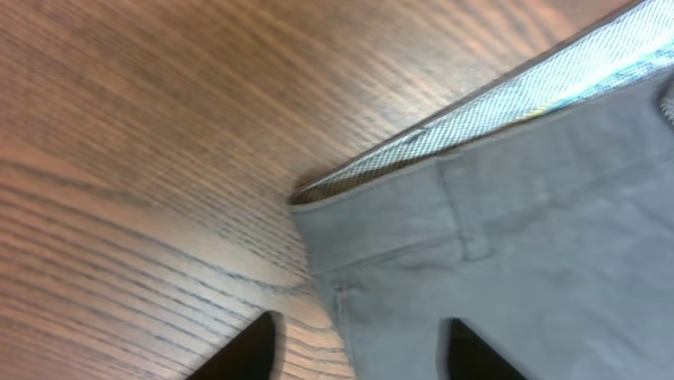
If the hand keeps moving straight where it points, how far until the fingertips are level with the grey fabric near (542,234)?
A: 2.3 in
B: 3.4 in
B
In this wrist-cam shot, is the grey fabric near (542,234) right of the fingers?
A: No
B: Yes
B
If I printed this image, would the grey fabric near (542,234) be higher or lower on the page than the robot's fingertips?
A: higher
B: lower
A
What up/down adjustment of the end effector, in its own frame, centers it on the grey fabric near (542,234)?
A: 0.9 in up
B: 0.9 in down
B
